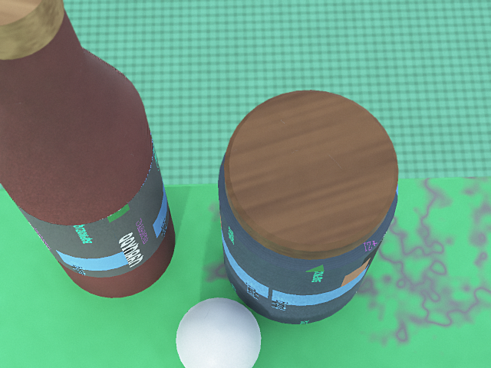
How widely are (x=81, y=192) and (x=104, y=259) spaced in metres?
0.07

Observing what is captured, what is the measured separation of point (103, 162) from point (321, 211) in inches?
3.22

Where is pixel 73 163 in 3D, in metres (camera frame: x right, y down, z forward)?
(-0.058, -0.007, 0.288)

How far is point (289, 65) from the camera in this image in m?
1.37

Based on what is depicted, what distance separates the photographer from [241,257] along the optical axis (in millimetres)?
354

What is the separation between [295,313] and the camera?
398 millimetres

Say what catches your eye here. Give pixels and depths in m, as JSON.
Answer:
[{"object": "jar", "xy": [304, 203], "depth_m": 0.319}]

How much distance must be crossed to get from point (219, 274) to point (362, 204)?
0.442ft

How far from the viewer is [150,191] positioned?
344mm

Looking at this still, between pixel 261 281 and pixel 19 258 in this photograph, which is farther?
pixel 19 258

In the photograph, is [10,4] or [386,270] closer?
[10,4]

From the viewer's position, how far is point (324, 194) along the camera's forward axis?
1.050 ft

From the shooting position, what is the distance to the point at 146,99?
1351 millimetres

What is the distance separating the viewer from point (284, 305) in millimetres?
386

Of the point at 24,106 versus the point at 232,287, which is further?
the point at 232,287

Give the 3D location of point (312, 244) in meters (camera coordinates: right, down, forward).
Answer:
(0.024, 0.022, 0.313)

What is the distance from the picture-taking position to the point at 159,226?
0.38 metres

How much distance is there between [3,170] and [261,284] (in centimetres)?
12.4
